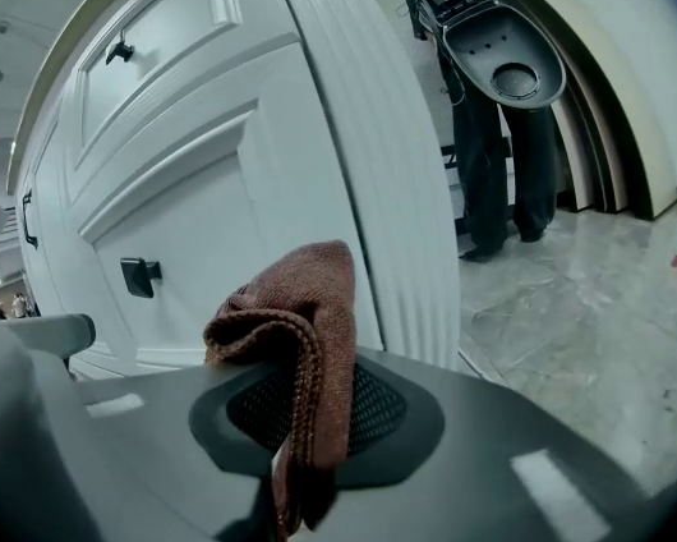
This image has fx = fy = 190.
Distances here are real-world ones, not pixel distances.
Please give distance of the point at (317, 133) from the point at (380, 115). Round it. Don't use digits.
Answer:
three centimetres
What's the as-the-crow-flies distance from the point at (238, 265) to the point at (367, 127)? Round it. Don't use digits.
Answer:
ten centimetres
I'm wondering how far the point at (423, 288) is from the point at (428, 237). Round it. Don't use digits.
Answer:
three centimetres
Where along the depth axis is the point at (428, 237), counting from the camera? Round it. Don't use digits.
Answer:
ten centimetres
